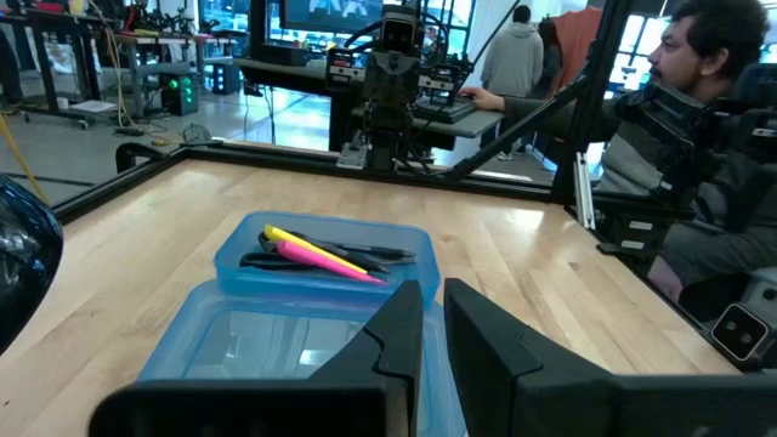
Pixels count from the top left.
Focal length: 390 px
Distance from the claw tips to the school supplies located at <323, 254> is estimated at 331 millimeters.
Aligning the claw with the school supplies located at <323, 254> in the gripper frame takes 85 millimeters to the left and 123 millimeters down.
